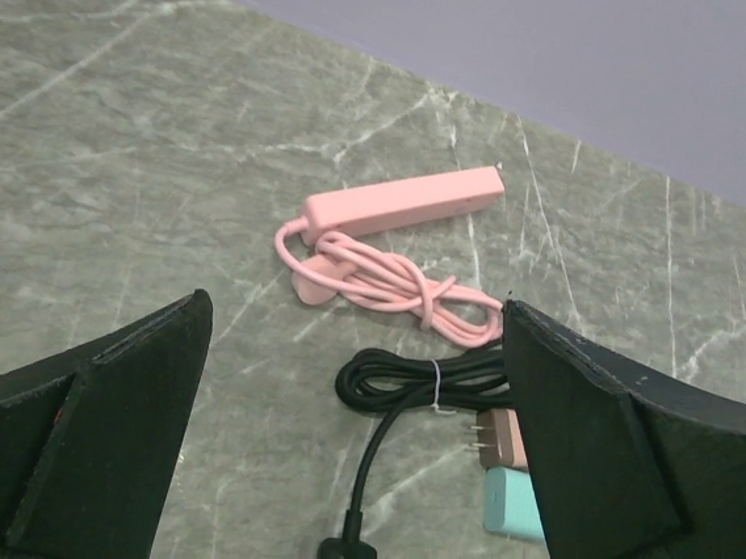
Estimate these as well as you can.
**Question:** What's the distance between the gripper's fingertips and the teal charger plug at 512,513?
[a] 46 centimetres [b] 28 centimetres
**Answer:** b

